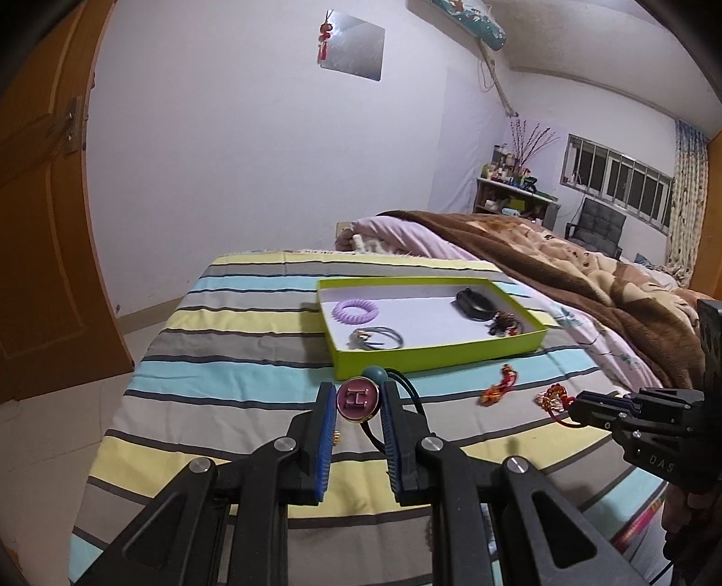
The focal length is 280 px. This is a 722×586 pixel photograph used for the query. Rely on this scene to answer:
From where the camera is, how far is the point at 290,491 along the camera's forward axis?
0.201 ft

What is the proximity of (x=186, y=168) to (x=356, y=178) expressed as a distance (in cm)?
92.2

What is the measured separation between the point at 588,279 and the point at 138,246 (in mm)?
1713

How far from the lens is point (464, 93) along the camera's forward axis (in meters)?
1.721

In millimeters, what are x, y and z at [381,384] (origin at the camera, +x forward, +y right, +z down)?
(119, 9, 40)

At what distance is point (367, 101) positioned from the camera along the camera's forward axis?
4.315 ft

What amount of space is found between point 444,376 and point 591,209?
2.609 metres

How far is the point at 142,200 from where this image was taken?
869mm

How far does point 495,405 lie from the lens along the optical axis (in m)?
0.238

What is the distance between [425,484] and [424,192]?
2078 mm

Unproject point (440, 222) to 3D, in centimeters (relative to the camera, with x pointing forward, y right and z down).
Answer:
(84.8, 25.1, -22.5)

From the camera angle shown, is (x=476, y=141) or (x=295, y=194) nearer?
(x=295, y=194)

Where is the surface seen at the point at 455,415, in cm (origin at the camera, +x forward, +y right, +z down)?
(22.8, 8.6, 10.9)

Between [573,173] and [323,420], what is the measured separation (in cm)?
299.0

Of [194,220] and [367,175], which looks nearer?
[194,220]

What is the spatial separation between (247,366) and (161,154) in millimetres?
1129

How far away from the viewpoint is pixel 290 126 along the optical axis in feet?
3.765

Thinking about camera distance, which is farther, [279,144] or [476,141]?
[476,141]

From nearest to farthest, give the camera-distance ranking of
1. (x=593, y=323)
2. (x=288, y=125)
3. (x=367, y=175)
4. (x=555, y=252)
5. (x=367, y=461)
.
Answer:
(x=367, y=461), (x=593, y=323), (x=555, y=252), (x=288, y=125), (x=367, y=175)

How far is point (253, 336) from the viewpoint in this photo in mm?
296

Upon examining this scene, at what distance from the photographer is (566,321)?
1.657 ft

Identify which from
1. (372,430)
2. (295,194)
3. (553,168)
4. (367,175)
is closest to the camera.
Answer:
(372,430)

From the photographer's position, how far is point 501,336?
345mm
